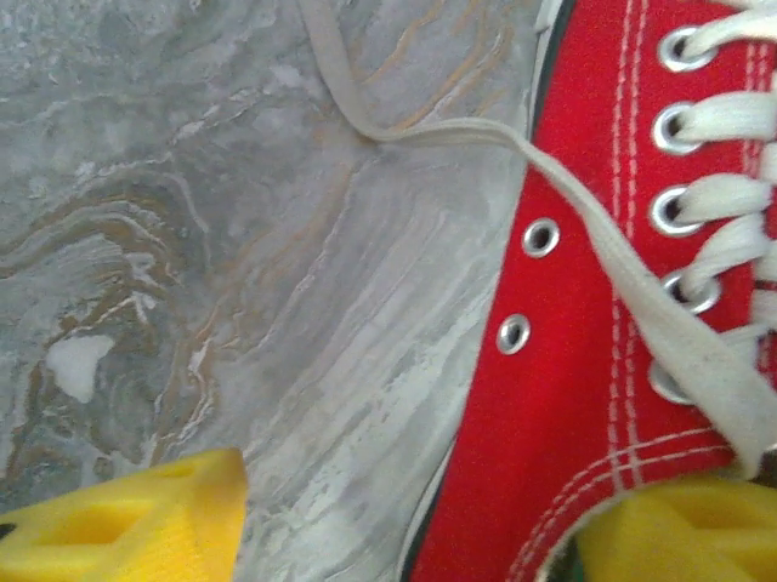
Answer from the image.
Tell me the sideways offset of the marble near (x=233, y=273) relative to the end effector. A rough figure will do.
left 2in

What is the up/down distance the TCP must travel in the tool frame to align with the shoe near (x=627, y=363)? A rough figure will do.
up 1in

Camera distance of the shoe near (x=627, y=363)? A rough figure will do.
about 3in

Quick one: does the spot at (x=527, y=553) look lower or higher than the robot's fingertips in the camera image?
lower

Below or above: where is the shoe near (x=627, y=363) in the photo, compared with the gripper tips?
above

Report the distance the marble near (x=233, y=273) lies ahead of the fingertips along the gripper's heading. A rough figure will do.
about 2in

